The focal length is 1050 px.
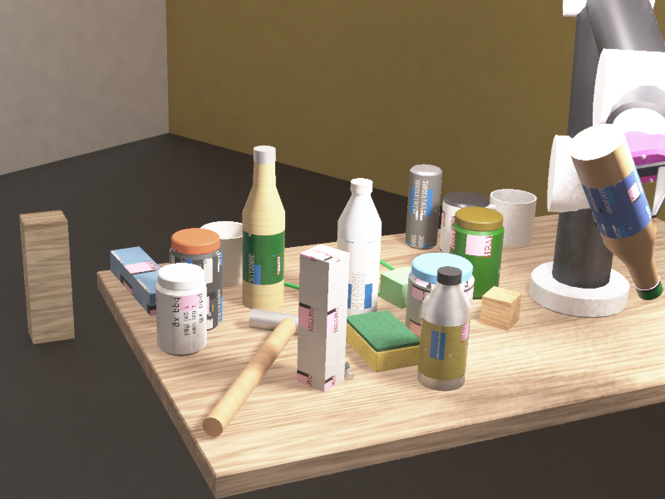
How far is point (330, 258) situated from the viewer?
123.7cm

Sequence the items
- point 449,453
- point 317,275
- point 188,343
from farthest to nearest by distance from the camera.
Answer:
point 449,453 → point 188,343 → point 317,275

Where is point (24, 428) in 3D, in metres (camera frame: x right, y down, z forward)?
(-0.788, 0.458, 2.691)

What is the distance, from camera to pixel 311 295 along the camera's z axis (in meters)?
1.257

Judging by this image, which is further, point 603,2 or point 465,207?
point 465,207

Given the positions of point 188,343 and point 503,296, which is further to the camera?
point 503,296

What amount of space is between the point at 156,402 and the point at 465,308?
1.725 m

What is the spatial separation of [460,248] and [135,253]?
0.489m

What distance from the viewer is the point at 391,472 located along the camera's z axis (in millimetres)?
2563

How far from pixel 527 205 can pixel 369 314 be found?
18.21 inches

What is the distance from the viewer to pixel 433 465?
260.0 cm

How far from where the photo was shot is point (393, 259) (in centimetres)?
170.2

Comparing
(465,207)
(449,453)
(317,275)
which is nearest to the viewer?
(317,275)

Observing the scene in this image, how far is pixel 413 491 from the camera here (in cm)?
249.4

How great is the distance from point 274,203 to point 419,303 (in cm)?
24.5

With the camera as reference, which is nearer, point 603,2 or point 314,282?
point 314,282

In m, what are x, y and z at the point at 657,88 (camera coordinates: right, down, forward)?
(0.400, -0.198, 1.293)

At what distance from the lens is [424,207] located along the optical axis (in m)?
1.717

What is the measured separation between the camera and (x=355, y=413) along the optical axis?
4.077ft

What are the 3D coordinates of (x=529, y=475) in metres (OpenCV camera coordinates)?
(0.483, 0.552, 2.573)

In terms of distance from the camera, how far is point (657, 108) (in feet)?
4.182

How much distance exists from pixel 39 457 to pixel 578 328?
5.159 feet

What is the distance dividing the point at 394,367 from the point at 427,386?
0.060 metres
